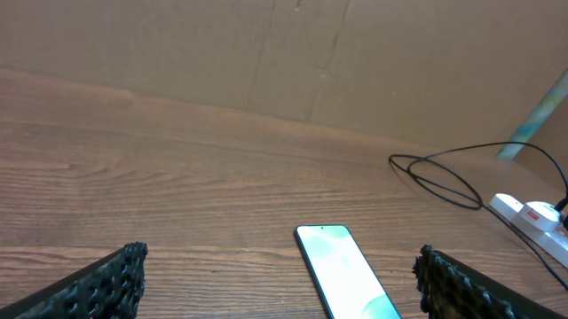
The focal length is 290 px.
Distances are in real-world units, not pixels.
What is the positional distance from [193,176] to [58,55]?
354 millimetres

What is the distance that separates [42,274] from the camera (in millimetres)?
228

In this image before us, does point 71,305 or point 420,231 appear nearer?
point 71,305

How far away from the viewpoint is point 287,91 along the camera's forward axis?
63.3 centimetres

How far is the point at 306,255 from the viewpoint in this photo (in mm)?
321

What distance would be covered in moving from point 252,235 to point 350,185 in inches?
8.78

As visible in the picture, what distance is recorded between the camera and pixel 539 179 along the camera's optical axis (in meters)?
0.85

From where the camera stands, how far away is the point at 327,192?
17.80 inches

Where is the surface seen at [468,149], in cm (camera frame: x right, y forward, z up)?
(55.7, 86.9, 3.3)

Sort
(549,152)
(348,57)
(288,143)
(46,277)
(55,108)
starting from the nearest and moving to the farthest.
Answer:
(46,277) < (55,108) < (288,143) < (348,57) < (549,152)

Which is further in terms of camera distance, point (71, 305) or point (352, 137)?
point (352, 137)

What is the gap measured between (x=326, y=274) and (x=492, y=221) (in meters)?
0.41

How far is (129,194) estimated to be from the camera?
1.075ft

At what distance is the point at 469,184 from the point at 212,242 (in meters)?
0.61

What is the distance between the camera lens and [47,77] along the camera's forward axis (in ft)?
1.64

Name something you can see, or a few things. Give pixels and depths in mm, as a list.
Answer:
- cardboard wall (284, 53): 588 mm

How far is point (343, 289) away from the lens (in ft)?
0.97

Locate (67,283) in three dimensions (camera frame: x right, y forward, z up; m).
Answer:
(-0.051, 0.067, -0.029)
